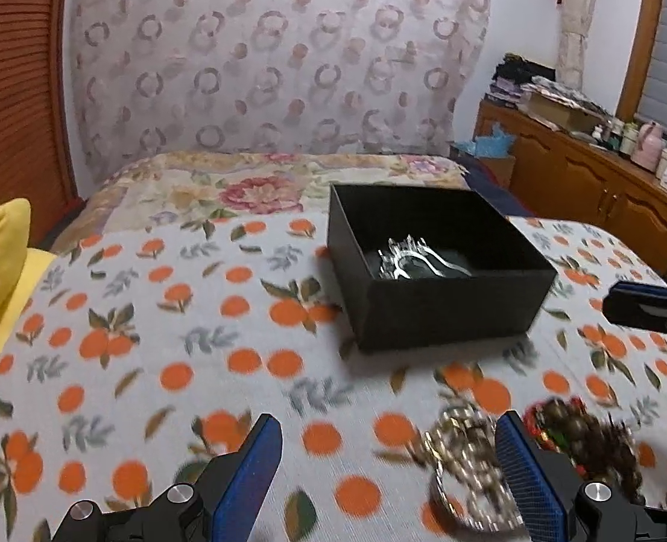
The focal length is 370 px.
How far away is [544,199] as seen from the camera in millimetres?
1627

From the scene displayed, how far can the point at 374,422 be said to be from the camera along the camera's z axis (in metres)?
0.181

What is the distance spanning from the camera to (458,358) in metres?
0.220

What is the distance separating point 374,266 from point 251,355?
5.01 inches

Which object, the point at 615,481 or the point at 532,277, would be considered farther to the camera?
the point at 532,277

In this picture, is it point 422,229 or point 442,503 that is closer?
point 442,503

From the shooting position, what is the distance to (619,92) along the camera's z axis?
4.640 ft

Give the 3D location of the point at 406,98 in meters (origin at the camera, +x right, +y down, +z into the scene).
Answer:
(0.391, -1.025, 1.991)

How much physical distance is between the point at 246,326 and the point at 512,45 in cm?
248.3

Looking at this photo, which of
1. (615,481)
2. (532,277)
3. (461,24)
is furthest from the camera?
(461,24)

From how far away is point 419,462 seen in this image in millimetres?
161

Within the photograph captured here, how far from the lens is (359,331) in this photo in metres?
0.214

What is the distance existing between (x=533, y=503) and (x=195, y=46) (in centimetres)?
214.5

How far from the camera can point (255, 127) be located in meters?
1.955

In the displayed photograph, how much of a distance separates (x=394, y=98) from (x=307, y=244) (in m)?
1.971

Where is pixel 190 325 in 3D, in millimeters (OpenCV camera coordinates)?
(-96, 33, 233)

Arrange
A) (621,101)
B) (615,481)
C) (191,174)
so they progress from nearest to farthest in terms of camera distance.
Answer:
(615,481) → (191,174) → (621,101)

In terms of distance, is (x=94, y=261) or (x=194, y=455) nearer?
(x=194, y=455)

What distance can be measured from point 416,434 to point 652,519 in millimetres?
137

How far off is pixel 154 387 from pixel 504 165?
1999mm

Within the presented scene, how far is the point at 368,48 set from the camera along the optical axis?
1803mm

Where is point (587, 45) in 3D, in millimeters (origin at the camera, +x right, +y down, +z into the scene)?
(1401, -1433, 1525)

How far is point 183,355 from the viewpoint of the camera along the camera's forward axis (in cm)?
21.1
